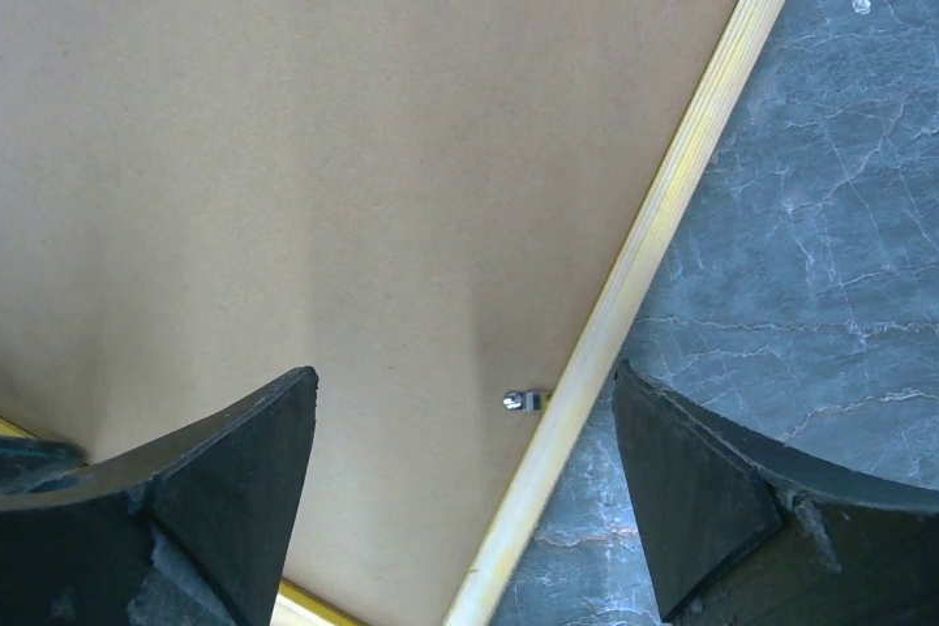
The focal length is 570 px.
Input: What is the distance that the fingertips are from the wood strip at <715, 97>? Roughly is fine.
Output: The gap is 16 cm.
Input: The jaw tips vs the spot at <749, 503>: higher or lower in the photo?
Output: In the photo, the jaw tips appear higher than the spot at <749, 503>.
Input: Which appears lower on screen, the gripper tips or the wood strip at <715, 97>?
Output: In the picture, the gripper tips appear lower than the wood strip at <715, 97>.
